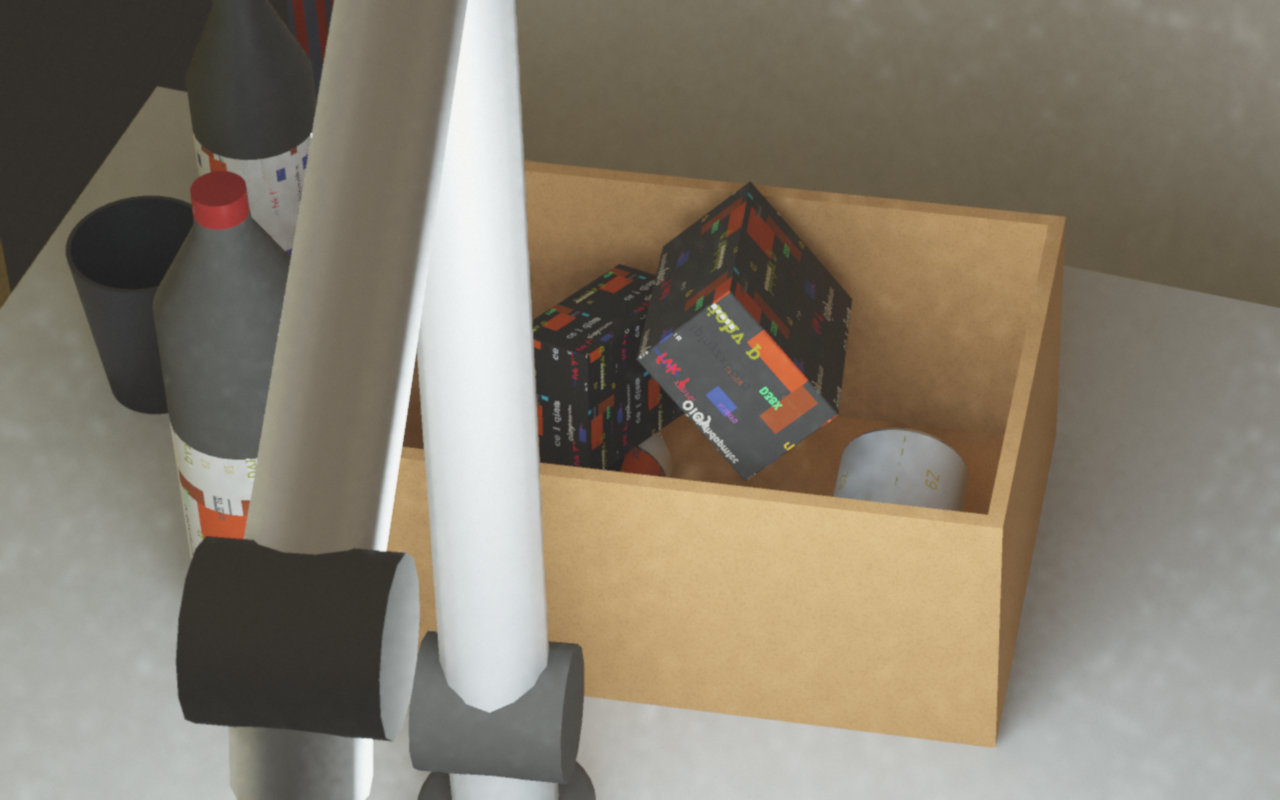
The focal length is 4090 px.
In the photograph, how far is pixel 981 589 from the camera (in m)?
2.189

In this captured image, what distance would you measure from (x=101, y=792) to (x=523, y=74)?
3.143 ft

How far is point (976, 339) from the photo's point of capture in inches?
94.76

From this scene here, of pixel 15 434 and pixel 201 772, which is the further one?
pixel 15 434

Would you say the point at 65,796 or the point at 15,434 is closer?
the point at 65,796

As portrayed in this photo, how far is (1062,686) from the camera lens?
230.3 cm

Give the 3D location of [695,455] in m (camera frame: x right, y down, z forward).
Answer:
(0.033, 0.033, 2.450)

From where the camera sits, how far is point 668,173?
309.7cm

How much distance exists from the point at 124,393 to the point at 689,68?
0.678 m

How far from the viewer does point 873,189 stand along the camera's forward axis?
9.964 feet

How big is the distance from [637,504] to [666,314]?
11.3 centimetres

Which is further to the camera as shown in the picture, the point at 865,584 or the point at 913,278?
the point at 913,278

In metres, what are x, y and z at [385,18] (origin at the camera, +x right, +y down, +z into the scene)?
(-0.107, -0.160, 1.713)

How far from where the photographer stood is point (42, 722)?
2.311m

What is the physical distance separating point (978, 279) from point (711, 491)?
275 mm

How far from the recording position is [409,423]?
7.916 feet

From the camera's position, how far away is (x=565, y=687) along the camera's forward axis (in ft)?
6.957
